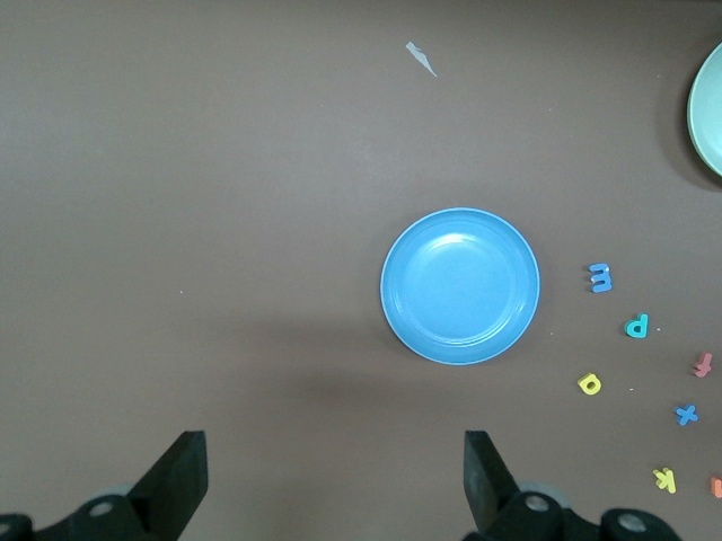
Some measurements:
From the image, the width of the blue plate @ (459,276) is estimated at 7.7 in.
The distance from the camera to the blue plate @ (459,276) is 22.0 in.
